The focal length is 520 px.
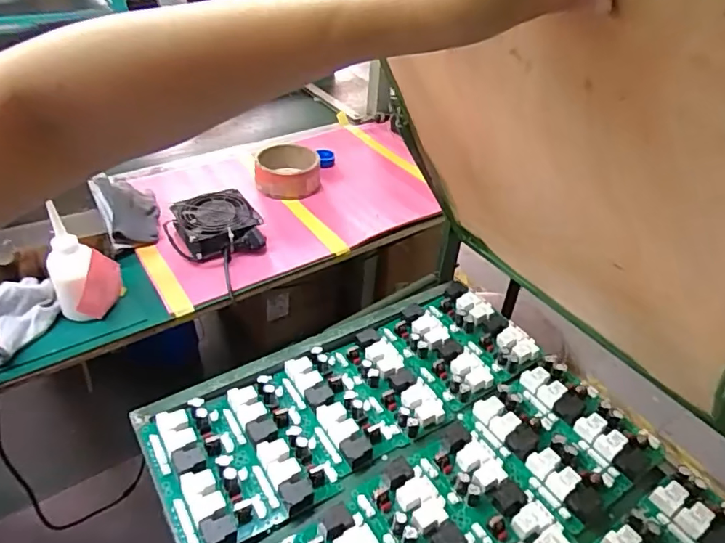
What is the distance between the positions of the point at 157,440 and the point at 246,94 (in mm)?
478

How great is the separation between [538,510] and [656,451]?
0.629 ft

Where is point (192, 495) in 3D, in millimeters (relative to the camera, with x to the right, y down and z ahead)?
(-183, 242, 559)

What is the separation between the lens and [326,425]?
664 millimetres

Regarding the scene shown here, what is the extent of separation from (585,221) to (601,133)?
0.11 m

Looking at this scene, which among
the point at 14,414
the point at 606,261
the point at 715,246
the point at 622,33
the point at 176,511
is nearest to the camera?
the point at 622,33

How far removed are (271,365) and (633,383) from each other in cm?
134.3

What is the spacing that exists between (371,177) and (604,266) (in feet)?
2.03

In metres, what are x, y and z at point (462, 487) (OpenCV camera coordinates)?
(0.118, 0.255, 0.610)

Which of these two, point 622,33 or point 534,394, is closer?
point 622,33

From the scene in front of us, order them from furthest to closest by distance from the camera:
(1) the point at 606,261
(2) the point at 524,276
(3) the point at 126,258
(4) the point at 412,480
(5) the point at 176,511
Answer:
(3) the point at 126,258
(2) the point at 524,276
(4) the point at 412,480
(5) the point at 176,511
(1) the point at 606,261

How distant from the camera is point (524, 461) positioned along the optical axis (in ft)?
2.08

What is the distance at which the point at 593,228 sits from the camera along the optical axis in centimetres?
44.5

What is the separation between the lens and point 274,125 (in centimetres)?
122.5

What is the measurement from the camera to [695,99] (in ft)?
0.90

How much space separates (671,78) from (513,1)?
0.10 meters

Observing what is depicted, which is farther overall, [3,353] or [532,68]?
[3,353]

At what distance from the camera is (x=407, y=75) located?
0.53 metres

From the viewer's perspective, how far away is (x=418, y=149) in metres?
0.67

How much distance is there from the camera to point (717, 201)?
1.024ft

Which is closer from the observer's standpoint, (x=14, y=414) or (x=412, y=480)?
(x=412, y=480)

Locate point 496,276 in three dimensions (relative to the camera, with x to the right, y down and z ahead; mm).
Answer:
(502, 20, 1936)

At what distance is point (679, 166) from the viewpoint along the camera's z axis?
31.8 centimetres
